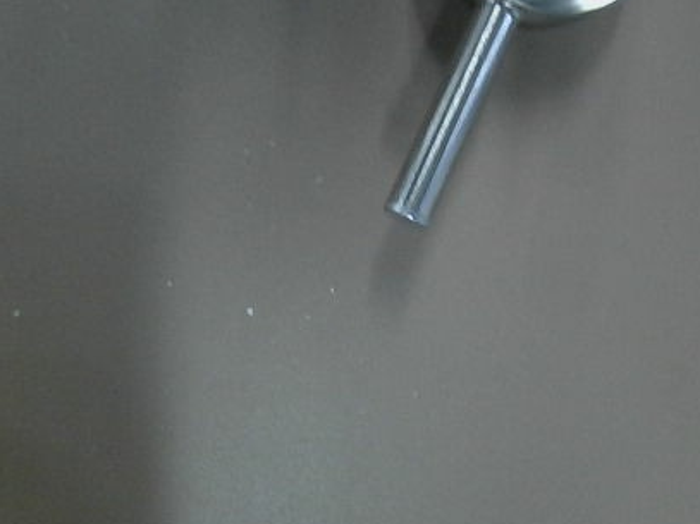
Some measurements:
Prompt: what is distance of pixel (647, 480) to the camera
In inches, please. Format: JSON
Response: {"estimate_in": 15.0}

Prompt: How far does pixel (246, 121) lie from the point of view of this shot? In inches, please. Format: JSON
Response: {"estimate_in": 13.9}

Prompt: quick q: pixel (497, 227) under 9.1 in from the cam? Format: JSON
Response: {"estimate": false}

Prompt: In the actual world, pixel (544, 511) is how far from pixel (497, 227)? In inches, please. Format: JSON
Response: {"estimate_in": 5.5}

